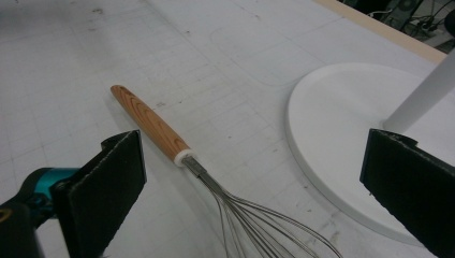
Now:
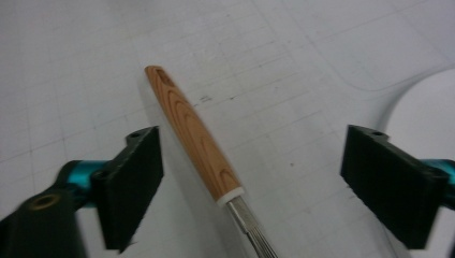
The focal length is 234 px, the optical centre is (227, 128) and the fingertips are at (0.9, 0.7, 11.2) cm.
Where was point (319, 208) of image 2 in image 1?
[253, 160]
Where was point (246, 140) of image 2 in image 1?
[194, 126]
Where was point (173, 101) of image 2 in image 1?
[134, 103]
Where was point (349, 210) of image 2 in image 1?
[274, 158]
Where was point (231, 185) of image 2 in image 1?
[183, 147]
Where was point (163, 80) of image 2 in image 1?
[126, 92]
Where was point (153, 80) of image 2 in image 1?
[118, 93]
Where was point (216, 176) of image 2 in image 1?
[172, 143]
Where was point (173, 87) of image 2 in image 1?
[134, 96]
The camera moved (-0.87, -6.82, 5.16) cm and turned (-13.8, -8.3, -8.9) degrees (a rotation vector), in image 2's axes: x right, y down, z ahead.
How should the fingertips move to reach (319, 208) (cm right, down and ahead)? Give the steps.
Match in image 1: (253, 160)
Lens distortion: small
Without the rotation = (253, 160) rotated by (13.8, 8.3, 8.9) degrees = (287, 110)
Disparity in y = 110 - 208 = -98 px
Pixels from centre = 110 - 128 = -18 px
Depth = (focal length * move down - pixels from centre * move ahead) / disparity = (234 * (-6.82) - (-18) * 5.16) / (-98) = (-1595.88 - (-92.88)) / (-98) = -1503 / (-98) = 15.3 cm
Right of the camera = (x - centre x) * depth / focal length = (319 - 227) * 15.3 / 234 = 6.0 cm
Down from the camera = (y - centre y) * depth / focal length = (208 - 128) * 15.3 / 234 = 5.2 cm
From the fingertips = (right, down, depth) - fingertips = (6.0, 5.2, 15.3) - (0.9, 0.7, 11.2) = (5.1, 4.5, 4.1) cm
Between the fingers? no
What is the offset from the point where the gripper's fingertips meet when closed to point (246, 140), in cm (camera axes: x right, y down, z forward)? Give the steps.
Match in image 1: (194, 126)
Lens distortion: small
Without the rotation = (194, 126) rotated by (13.8, 8.3, 8.9) degrees = (233, 66)
Disparity in y = 66 - 140 = -74 px
Pixels from centre = 66 - 128 = -62 px
Depth = (focal length * move down - pixels from centre * move ahead) / disparity = (234 * (-6.82) - (-62) * 5.16) / (-74) = (-1595.88 - (-319.92)) / (-74) = -1275.96 / (-74) = 17.2 cm
Right of the camera = (x - centre x) * depth / focal length = (246 - 227) * 17.2 / 234 = 1.4 cm
Down from the camera = (y - centre y) * depth / focal length = (140 - 128) * 17.2 / 234 = 0.9 cm
From the fingertips = (right, down, depth) - fingertips = (1.4, 0.9, 17.2) - (0.9, 0.7, 11.2) = (0.5, 0.2, 6.0) cm
Between the fingers? no
